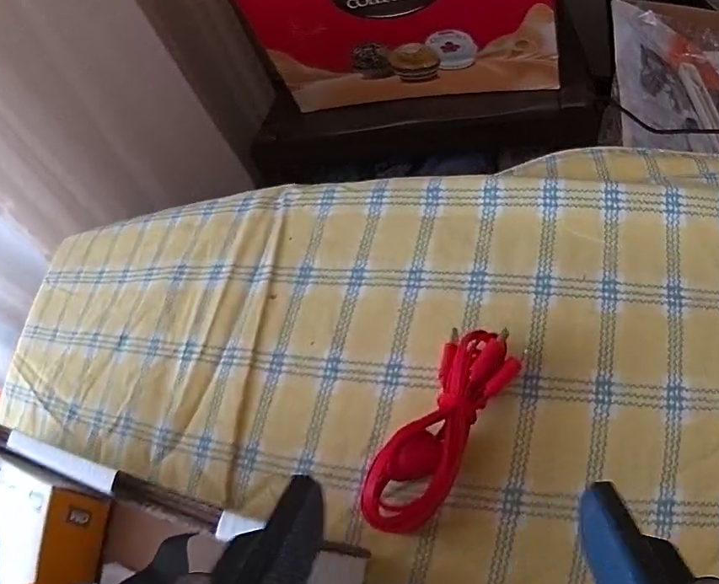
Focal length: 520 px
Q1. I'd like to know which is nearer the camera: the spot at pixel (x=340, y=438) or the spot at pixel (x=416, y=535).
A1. the spot at pixel (x=416, y=535)

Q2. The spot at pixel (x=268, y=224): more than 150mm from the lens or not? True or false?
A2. true

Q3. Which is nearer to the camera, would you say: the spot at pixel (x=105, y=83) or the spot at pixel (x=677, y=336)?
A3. the spot at pixel (x=677, y=336)

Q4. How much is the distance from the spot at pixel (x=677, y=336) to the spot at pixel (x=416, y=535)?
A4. 134mm

